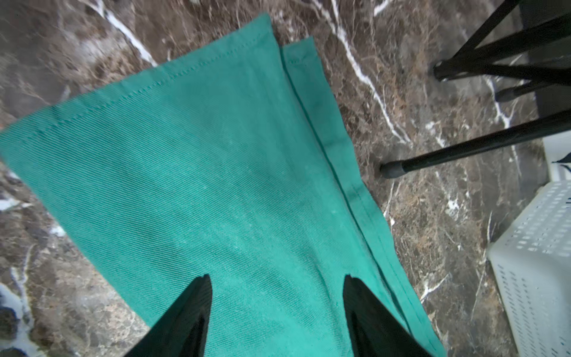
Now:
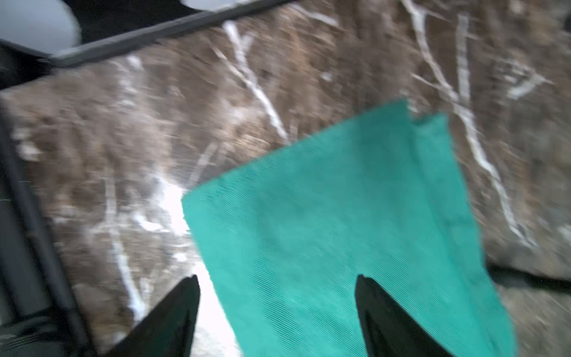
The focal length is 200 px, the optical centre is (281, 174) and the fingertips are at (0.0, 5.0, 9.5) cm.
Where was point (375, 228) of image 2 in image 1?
[258, 153]
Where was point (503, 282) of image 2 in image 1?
[389, 175]
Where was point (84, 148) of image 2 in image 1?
out of view
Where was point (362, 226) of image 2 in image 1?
[244, 153]
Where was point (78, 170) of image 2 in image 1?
out of view
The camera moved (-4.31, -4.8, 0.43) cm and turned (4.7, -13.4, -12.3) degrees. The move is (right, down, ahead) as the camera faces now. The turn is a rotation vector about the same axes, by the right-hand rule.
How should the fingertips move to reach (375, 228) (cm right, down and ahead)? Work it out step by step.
In image 1: (258, 153)
Lens distortion: small, but non-square pixels can throw off triangulation
Depth by eye ≈ 18.5 cm
Right of the camera ≈ 8.6 cm
Down from the camera ≈ 4.6 cm
From the fingertips = (right, down, depth) - fingertips = (8.6, 4.6, 18.5) - (0.0, 5.0, 9.5) = (8.6, -0.4, 9.0) cm
Between the fingers? no
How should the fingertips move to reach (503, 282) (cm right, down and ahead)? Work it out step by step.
In image 1: (389, 175)
Lens distortion: small, but non-square pixels can throw off triangulation
Depth by eye ≈ 18.9 cm
Right of the camera ≈ 21.1 cm
Down from the camera ≈ 9.6 cm
From the fingertips = (right, down, depth) - fingertips = (21.1, 9.6, 18.9) - (0.0, 5.0, 9.5) = (21.1, 4.6, 9.4) cm
Between the fingers? no
